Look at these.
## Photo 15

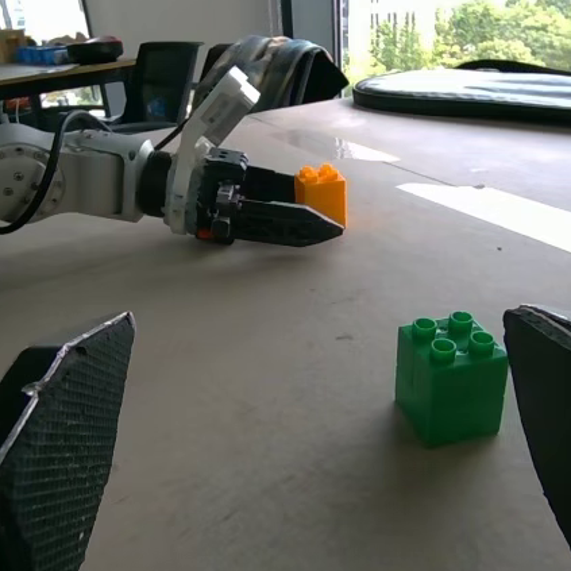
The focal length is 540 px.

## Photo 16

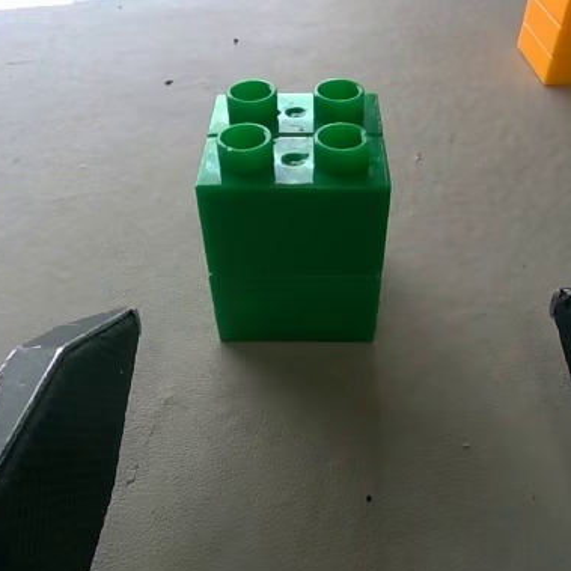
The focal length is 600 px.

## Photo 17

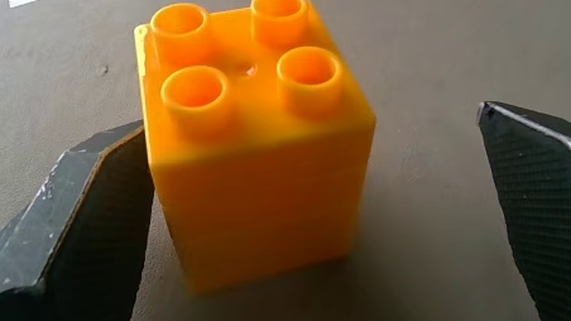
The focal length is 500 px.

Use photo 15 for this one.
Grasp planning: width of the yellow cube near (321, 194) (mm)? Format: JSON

{"answer_mm": 36}

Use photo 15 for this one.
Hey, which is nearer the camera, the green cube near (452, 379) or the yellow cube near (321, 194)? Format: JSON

{"answer": "green cube"}

